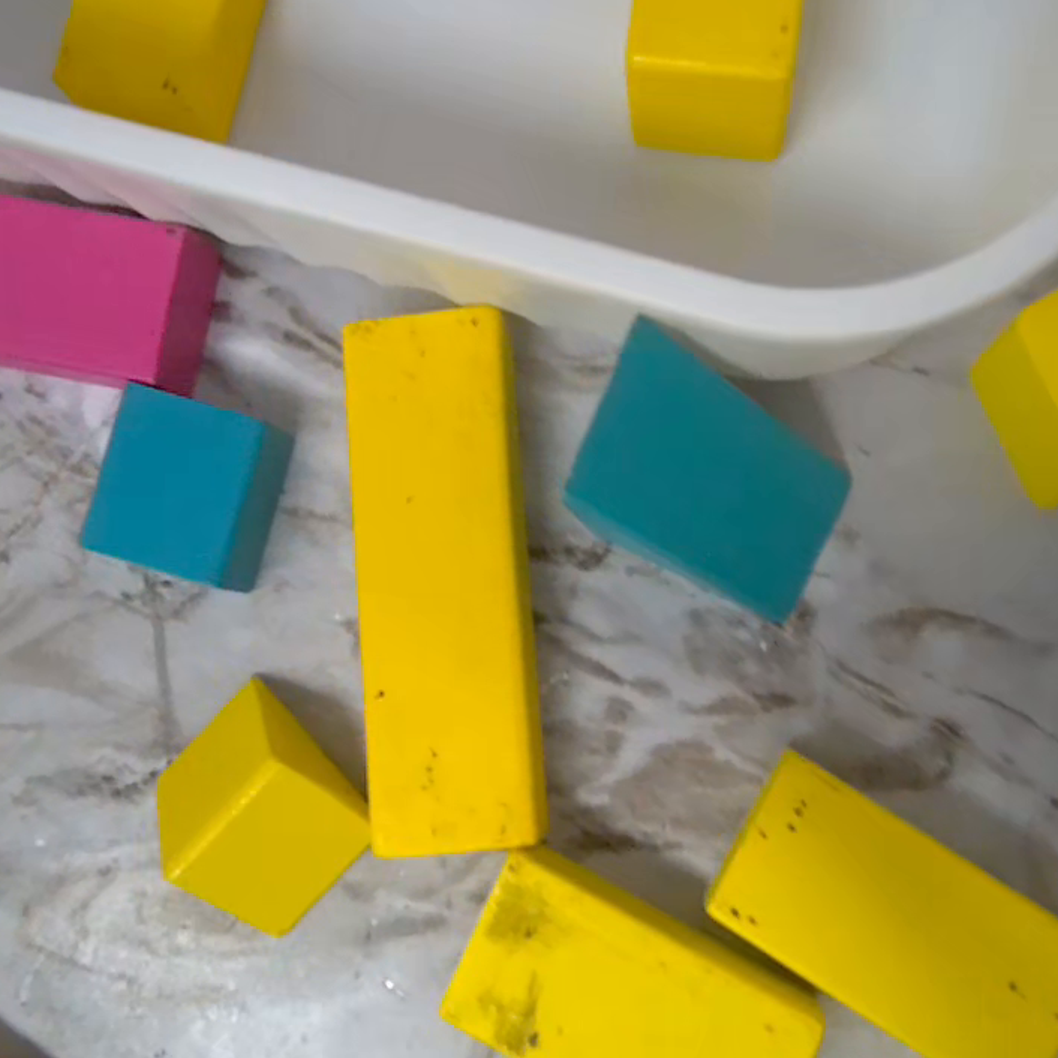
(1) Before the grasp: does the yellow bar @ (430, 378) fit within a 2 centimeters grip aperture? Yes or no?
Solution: no
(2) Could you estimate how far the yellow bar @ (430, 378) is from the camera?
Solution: 18.2 centimeters
